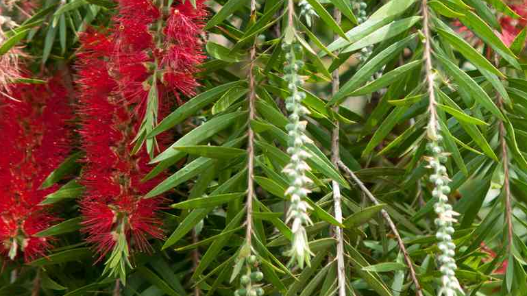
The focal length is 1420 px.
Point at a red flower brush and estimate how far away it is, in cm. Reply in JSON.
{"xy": [112, 155], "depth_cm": 60.2}
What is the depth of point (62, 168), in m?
0.635
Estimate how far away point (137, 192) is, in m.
0.599
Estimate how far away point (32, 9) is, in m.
0.659
